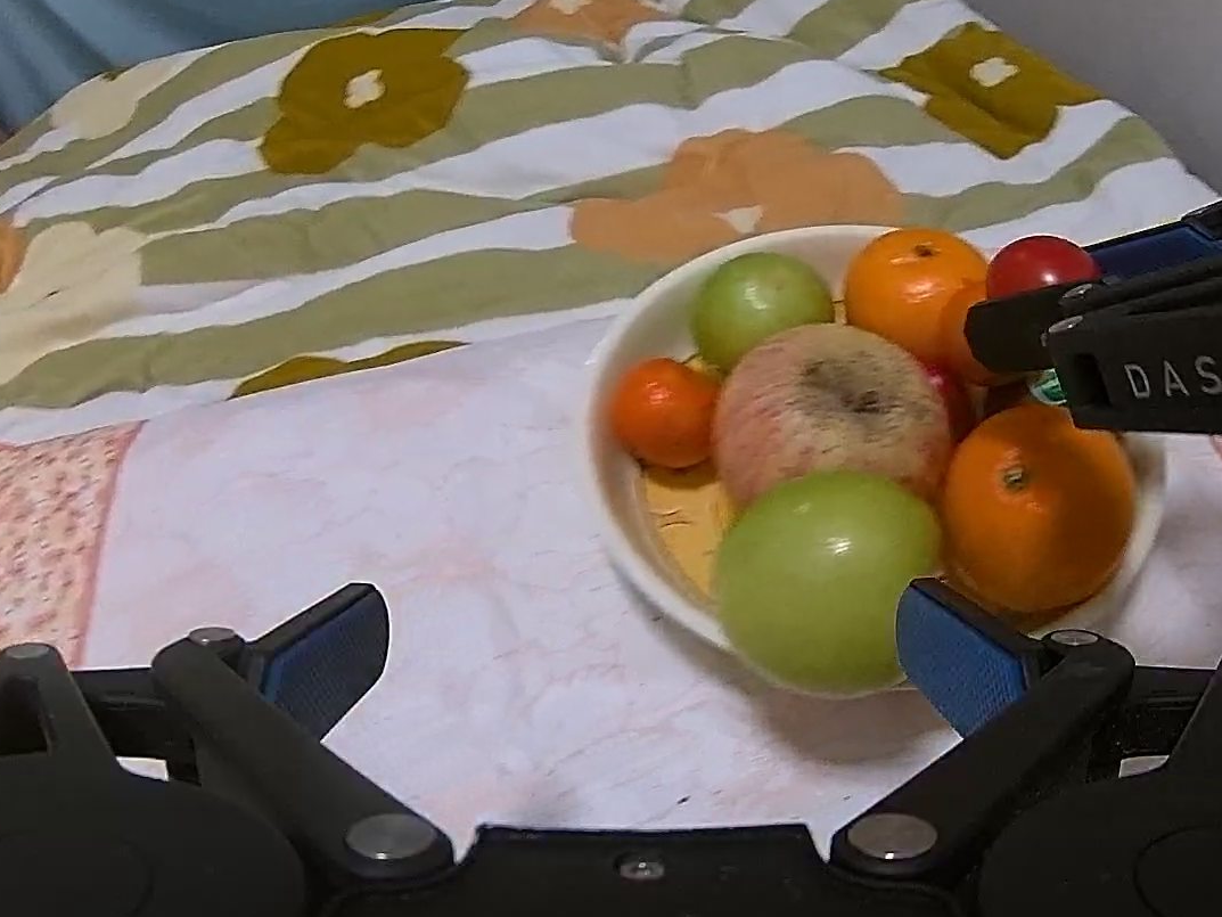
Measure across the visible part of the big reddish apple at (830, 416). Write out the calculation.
True size: about 6.8 cm
Opposite edges: (712, 420), (946, 414)
Size in pixels = sqrt((946 - 712)^2 + (420 - 414)^2) = 234 px
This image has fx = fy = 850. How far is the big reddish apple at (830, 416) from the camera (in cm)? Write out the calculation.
Depth = focal length * true size / size in pixels = 850 * 6.8 / 234 = 24.7 cm
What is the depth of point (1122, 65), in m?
0.981
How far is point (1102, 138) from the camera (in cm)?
69.2
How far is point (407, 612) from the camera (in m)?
0.276
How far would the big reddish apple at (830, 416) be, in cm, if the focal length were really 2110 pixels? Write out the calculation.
Depth = focal length * true size / size in pixels = 2110 * 6.8 / 234 = 61.3 cm
